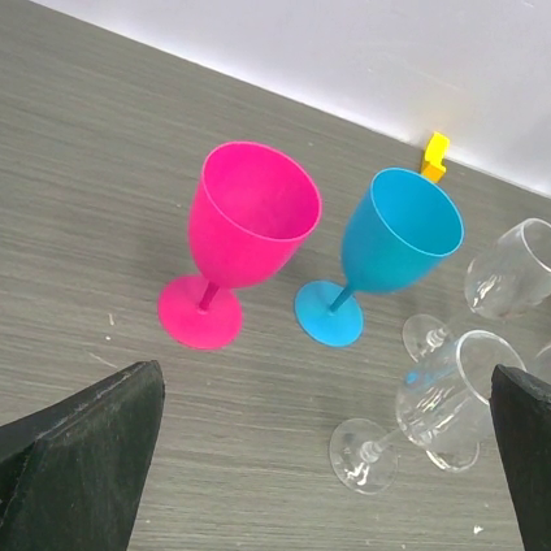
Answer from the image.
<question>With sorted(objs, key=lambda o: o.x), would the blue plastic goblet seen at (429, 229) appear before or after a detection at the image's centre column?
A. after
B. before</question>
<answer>A</answer>
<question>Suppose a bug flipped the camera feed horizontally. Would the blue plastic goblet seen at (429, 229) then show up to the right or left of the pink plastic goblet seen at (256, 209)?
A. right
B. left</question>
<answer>B</answer>
